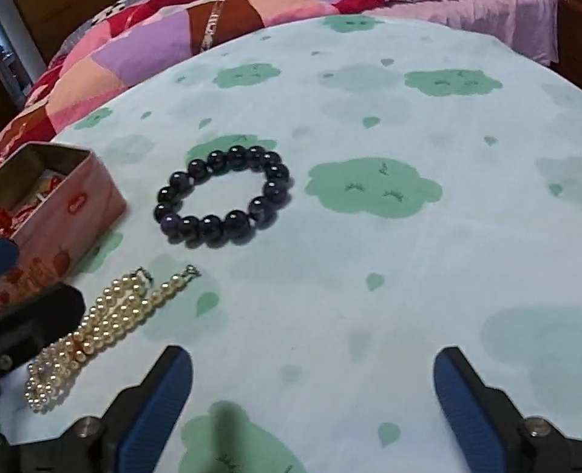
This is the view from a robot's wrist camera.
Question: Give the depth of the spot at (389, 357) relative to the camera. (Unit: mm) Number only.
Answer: 125

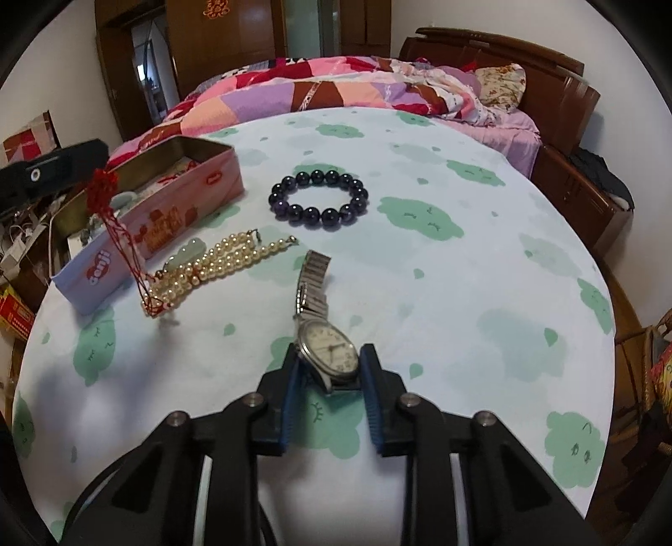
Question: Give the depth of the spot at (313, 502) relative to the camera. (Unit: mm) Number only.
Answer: 79

